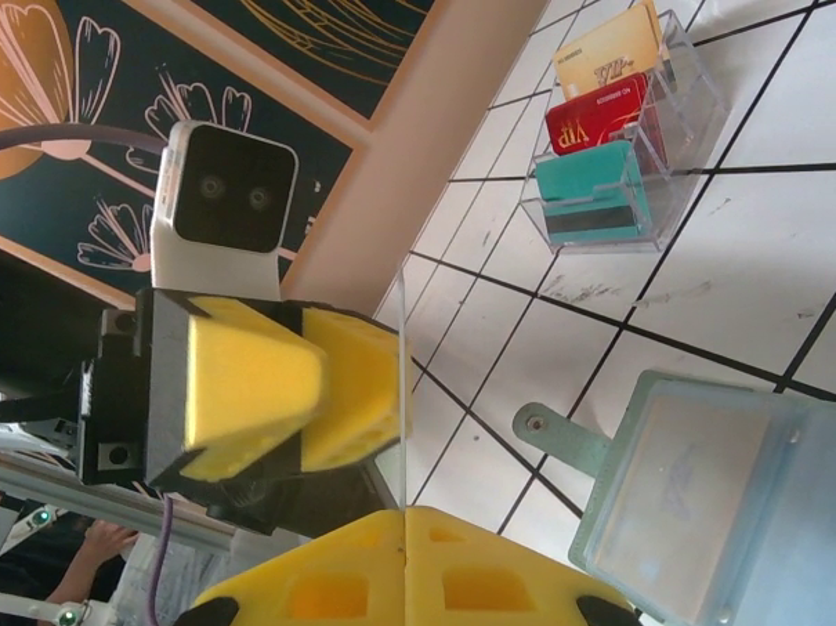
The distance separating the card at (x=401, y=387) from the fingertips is 6.0 cm.
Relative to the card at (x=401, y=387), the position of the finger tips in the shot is lower.
